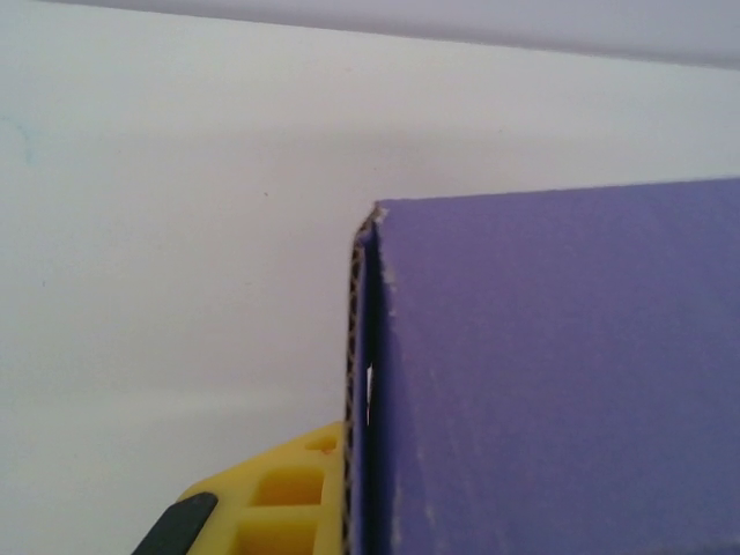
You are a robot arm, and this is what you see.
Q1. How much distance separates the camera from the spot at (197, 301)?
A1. 25.4 cm

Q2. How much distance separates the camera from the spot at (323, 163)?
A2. 31.4 cm

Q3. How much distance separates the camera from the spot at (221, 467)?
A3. 21.8 cm

